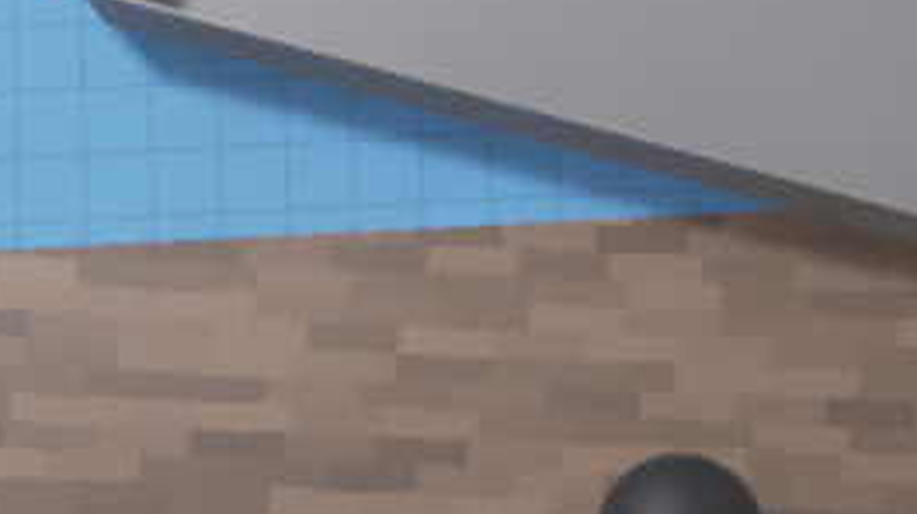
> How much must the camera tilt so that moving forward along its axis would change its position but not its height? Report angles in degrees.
78
